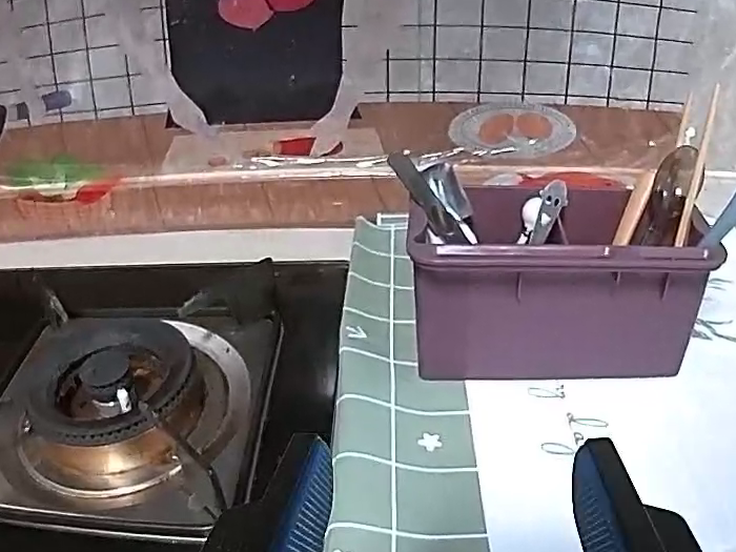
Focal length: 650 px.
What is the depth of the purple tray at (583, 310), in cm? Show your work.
True span: about 18.2 cm
Opposite edges: (415, 283), (706, 280)
Apparent span = sqrt((706 - 415)^2 + (283 - 280)^2) = 291 px
Depth = focal length * true span / apparent span = 650 * 18.2 / 291 = 40.7 cm
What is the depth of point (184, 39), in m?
0.520
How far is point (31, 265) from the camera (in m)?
0.541
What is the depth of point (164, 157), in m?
0.576
